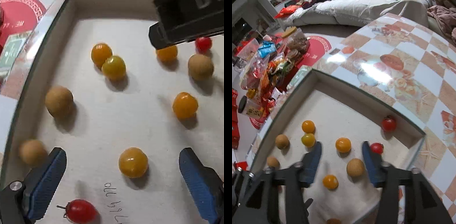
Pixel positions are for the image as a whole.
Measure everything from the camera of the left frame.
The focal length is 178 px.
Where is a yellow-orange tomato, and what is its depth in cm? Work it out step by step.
Location: (133, 162)
Edge pixels: (118, 162), (148, 162)
Size in the image = 148 - 118 = 30 px
Actual size: about 2.2 cm
Depth = focal length * actual size / size in the image = 178 * 2.2 / 30 = 13.1 cm
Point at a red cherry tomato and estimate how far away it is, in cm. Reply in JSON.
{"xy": [81, 211], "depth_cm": 11.1}
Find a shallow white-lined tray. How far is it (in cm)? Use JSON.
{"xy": [28, 90], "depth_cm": 14.4}
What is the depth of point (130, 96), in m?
0.161
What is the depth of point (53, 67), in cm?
17.9
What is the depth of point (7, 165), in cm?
11.8
